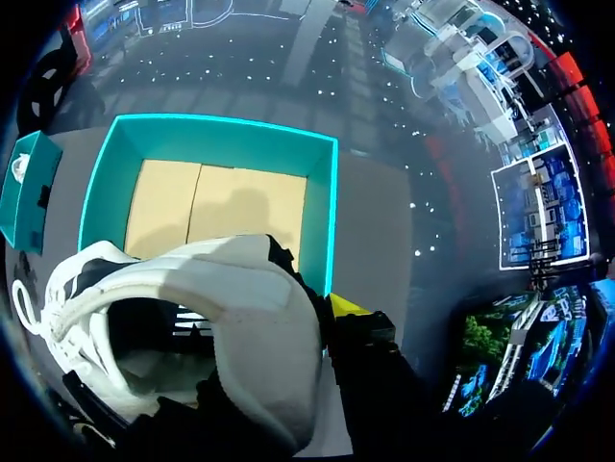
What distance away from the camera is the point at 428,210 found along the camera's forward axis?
50.8 cm

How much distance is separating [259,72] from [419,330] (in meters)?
0.809

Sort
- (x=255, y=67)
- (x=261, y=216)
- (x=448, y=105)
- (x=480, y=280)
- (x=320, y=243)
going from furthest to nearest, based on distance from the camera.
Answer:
(x=448, y=105) → (x=480, y=280) → (x=255, y=67) → (x=261, y=216) → (x=320, y=243)

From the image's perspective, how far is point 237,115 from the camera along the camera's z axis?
1.266 ft

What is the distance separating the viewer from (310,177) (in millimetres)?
370

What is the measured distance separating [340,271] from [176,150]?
39.0 centimetres

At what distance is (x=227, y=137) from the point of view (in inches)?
10.55

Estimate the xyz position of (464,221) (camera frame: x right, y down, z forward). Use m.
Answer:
(0.535, 0.000, 0.568)

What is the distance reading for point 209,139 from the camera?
0.882ft

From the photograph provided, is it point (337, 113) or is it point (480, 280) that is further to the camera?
point (480, 280)

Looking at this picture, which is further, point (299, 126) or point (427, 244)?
point (427, 244)

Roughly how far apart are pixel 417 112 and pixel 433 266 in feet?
1.738

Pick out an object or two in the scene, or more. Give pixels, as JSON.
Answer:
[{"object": "white shoe", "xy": [240, 307]}]

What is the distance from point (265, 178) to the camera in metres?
0.374

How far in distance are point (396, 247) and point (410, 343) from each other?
26.9 cm

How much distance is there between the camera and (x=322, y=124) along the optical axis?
0.446 m

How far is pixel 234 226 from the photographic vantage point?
34.5 centimetres

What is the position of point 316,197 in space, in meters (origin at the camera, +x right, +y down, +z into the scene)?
(0.008, -0.038, 0.317)
